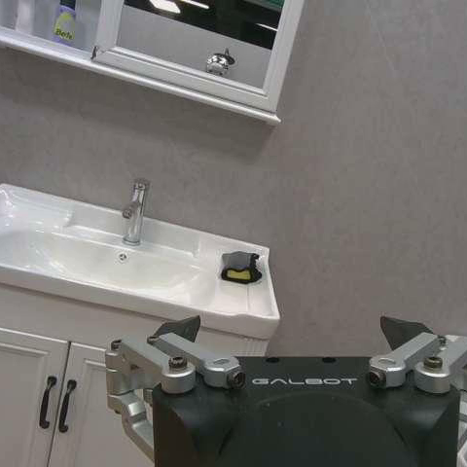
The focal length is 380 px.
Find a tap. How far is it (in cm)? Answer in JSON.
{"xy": [133, 211], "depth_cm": 105.1}
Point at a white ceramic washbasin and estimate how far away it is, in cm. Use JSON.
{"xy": [34, 240], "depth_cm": 97.1}
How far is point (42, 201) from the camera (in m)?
1.08
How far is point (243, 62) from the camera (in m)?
1.00
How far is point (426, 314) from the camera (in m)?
1.30
